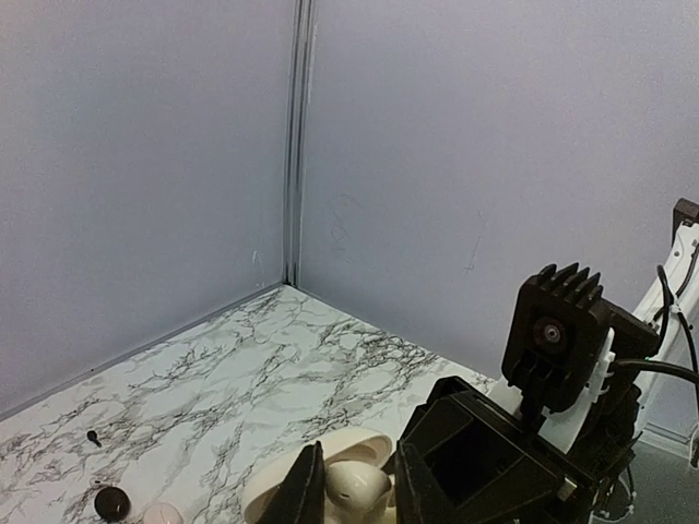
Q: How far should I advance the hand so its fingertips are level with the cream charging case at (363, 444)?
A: Counting only the direction the gripper points, the cream charging case at (363, 444) is ahead of the jaw tips by 0.013 m.
